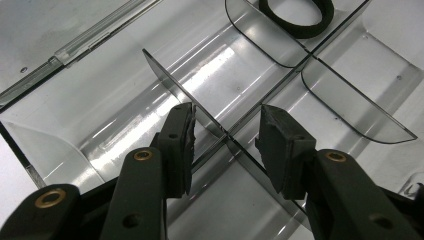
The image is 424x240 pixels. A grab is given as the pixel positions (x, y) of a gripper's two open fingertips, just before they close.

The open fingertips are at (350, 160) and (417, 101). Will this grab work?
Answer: Yes

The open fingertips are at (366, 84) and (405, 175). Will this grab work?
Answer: No

